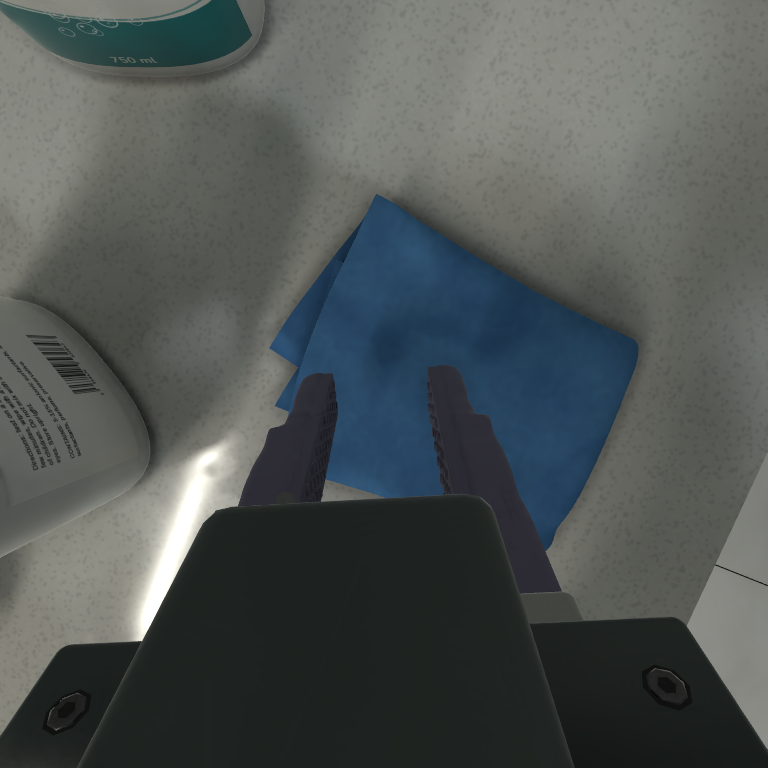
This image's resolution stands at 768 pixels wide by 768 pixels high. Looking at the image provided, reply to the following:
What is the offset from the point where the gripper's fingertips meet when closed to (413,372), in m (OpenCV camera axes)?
(0.014, -0.007, 0.032)

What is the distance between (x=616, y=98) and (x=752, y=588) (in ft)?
4.52

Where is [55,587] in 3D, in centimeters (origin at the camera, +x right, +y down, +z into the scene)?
(-16.5, 10.2, 23.4)

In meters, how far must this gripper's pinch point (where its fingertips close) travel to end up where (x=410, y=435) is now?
0.04

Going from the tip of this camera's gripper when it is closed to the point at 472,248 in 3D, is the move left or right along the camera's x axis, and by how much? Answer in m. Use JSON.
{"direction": "right", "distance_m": 0.042}

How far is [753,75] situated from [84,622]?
0.41 metres

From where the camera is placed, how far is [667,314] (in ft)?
0.71

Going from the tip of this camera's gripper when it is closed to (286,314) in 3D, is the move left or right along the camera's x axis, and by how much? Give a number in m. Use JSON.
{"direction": "left", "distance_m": 0.045}

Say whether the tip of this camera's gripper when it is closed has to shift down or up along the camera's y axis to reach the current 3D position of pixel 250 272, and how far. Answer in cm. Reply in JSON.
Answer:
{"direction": "up", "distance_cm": 5.5}

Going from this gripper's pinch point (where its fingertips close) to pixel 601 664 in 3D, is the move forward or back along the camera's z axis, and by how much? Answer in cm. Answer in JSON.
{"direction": "back", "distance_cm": 11.5}

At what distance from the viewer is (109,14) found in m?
0.17

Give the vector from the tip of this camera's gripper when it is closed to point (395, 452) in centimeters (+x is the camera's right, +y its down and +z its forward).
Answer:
(0.6, 2.7, 3.4)

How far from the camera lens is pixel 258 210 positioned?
0.716 ft

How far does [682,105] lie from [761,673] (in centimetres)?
149.7

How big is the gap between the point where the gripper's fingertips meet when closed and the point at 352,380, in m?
0.04

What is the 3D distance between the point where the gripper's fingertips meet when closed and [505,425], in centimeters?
6.4

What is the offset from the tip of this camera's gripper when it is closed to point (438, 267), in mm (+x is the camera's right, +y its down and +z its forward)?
(23, -51, 25)

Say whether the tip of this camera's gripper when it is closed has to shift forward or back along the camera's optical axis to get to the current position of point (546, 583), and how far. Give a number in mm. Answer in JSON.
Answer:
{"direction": "back", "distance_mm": 92}

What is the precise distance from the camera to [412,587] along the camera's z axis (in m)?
0.04

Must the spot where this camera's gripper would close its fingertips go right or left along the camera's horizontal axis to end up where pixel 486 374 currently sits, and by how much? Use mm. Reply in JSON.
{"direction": "right", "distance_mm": 45}
